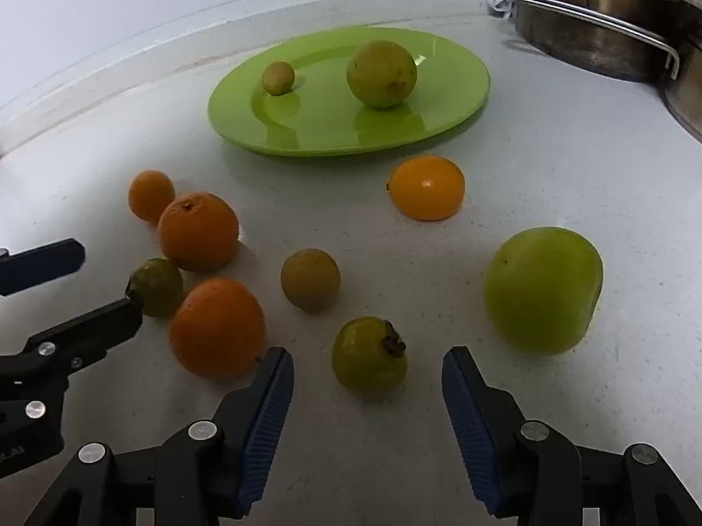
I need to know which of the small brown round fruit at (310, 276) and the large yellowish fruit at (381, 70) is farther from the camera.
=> large yellowish fruit
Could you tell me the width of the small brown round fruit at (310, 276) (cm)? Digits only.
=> 2.6
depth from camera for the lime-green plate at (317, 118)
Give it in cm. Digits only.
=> 26.9
